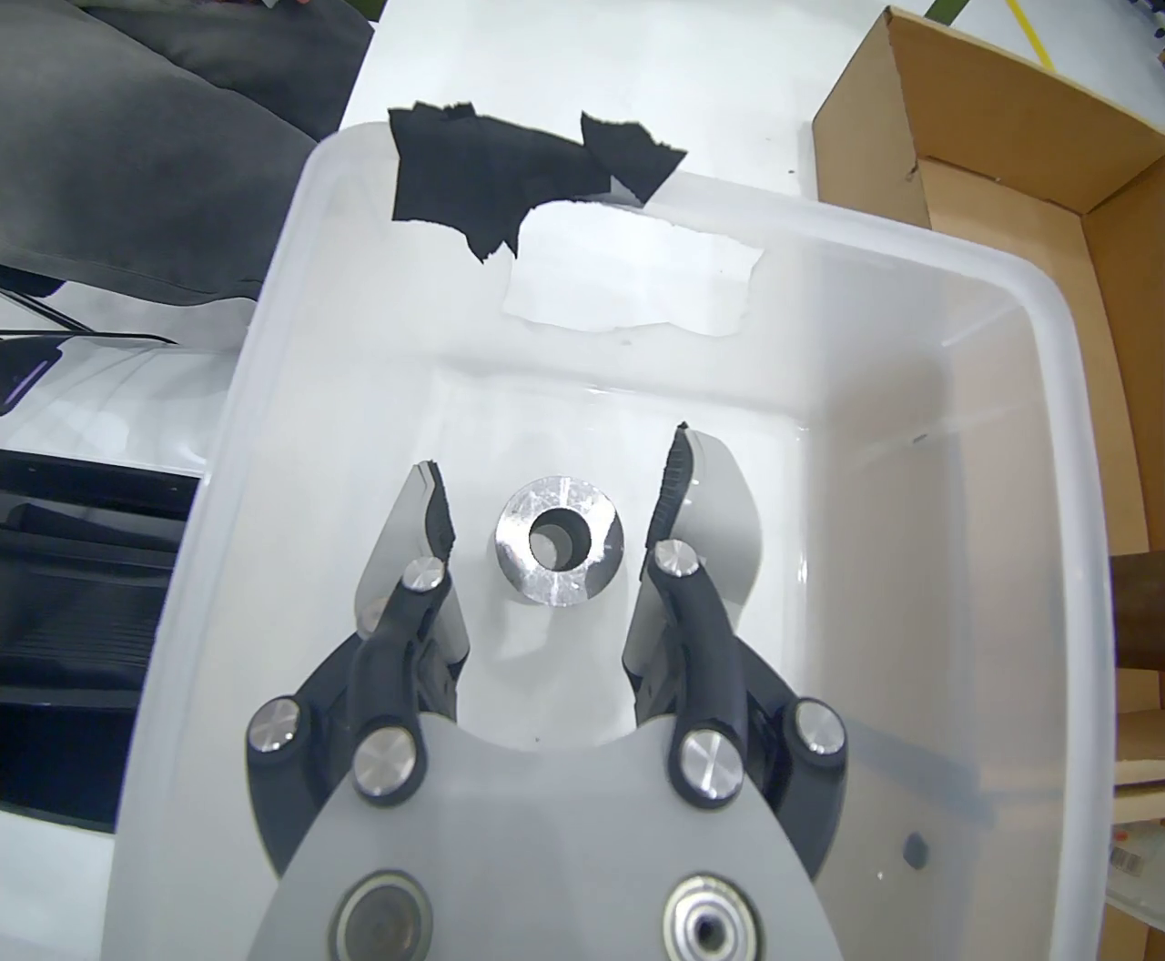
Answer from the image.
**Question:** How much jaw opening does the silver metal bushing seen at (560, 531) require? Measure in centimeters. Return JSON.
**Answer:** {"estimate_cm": 3.7}

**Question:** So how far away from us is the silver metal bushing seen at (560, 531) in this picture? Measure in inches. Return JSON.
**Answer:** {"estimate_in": 5.5}

